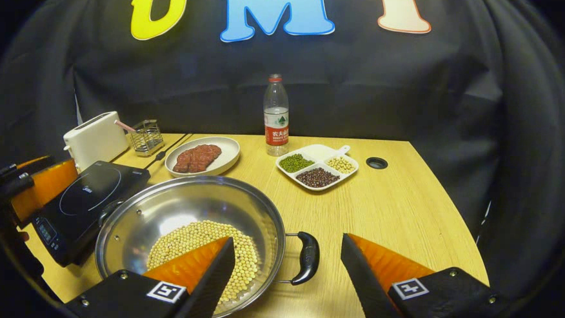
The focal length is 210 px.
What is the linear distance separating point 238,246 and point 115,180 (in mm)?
326

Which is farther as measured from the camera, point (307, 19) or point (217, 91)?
point (217, 91)

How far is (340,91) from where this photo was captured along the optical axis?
52.7 cm

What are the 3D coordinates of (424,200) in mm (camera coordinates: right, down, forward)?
(281, 94, 333)

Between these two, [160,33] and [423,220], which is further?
[160,33]

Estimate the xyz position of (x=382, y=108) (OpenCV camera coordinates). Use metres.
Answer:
(0.280, -0.160, 0.518)

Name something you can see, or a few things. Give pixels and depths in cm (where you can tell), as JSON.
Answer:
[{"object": "steel pot", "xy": [173, 212], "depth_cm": 30.8}, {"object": "water bottle", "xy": [275, 115]}, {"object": "black induction cooktop", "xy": [86, 202]}]

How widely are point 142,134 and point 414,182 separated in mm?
766

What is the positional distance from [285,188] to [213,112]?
40.9cm

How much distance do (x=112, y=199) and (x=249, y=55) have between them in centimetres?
54.2

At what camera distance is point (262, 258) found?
239 mm

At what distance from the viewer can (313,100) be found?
55.8cm

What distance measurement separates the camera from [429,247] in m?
0.239

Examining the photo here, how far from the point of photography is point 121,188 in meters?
0.331

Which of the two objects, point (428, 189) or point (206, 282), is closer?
point (206, 282)

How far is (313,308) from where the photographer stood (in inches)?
7.38

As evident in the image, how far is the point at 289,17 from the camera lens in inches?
17.55

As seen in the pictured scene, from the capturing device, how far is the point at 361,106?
0.532 m
